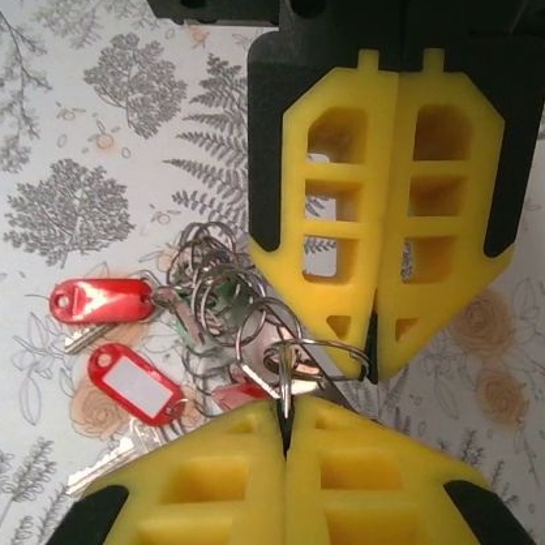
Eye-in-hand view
Operator: Would a hand coming straight in from the left edge of the frame pass the red-tagged key near (121, 374)'s horizontal position before reaching the red tag near (231, 395)'s?
Robot: yes
Operator: As the camera sees it, on which side, left or right, is the red tag near (231, 395) free to be touched without a sideways swipe also catching the red-tagged key near (121, 374)?
Robot: right
